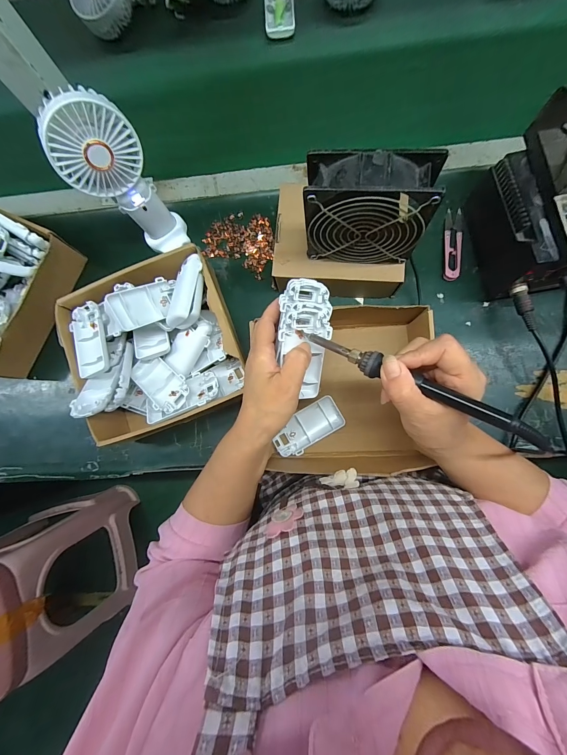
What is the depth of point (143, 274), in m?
0.336
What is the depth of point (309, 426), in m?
0.383
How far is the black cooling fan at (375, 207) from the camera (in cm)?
30.5
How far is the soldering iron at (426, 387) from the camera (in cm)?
24.8
